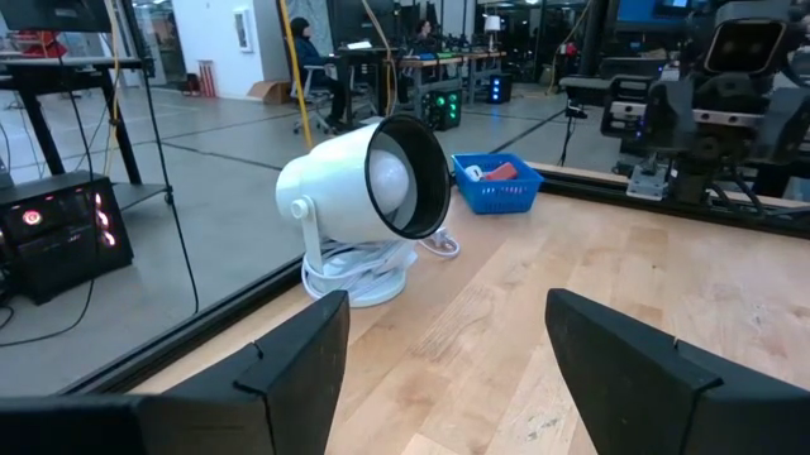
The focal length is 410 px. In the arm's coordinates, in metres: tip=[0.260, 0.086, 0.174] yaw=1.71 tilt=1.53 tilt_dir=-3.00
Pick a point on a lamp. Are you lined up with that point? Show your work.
Lamp: pixel (368, 204)
Spot straight below the gripper: below the picture
Gap right in the picture: about -0.041 m
Gap up in the picture: about 0.213 m
Picture right, in the arm's axes = (cos(yaw), sin(yaw)) = (cos(1.71), sin(1.71)) = (-0.139, 0.990)
Picture up, in the arm's axes = (-sin(yaw), cos(yaw)) = (-0.990, -0.139)
Move = gap right * picture right + gap up * picture up = -0.041 * (-0.139, 0.990) + 0.213 * (-0.990, -0.139) = (-0.205, -0.070) m
New position = tip + move = (0.260, 0.086) + (-0.205, -0.070) = (0.055, 0.016) m
Distance to move = sqrt((-0.205)^2 + (-0.070)^2) = 0.217 m
Lined up (within 0.02 m)? 0.217 >= 0.02, so no
